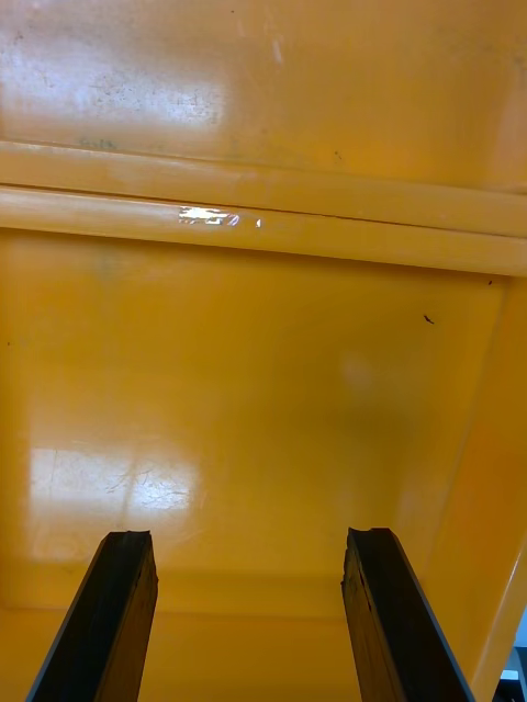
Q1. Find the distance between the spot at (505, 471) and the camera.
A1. 234 mm

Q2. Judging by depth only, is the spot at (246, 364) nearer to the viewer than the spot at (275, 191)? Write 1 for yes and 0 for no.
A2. 0

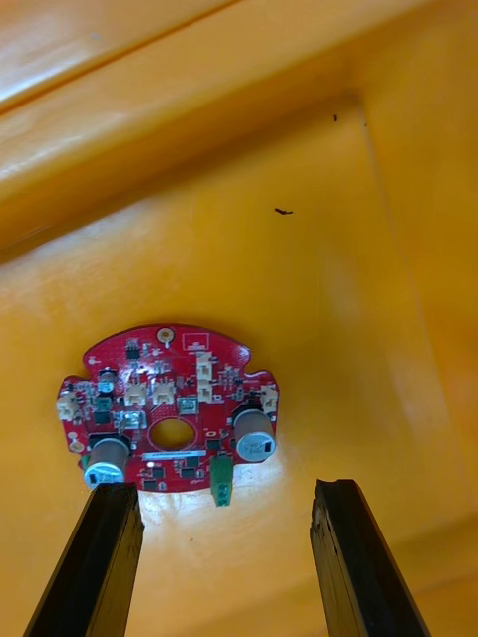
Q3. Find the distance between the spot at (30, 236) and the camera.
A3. 150 mm

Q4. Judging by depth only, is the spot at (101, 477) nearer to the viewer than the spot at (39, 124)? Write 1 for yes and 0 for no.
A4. 0

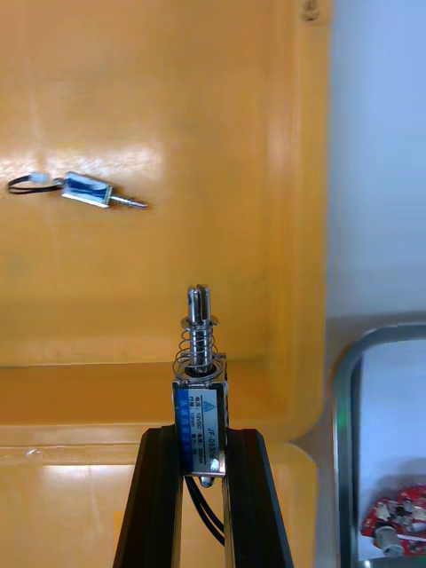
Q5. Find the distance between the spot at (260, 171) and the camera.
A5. 232 mm

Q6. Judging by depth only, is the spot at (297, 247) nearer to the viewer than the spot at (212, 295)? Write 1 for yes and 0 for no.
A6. 1

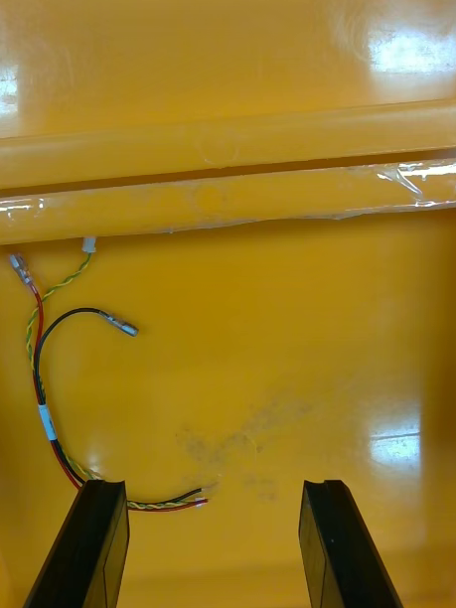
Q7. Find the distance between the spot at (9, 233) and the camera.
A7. 126 mm

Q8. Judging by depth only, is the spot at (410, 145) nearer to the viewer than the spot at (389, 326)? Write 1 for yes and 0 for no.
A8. 1

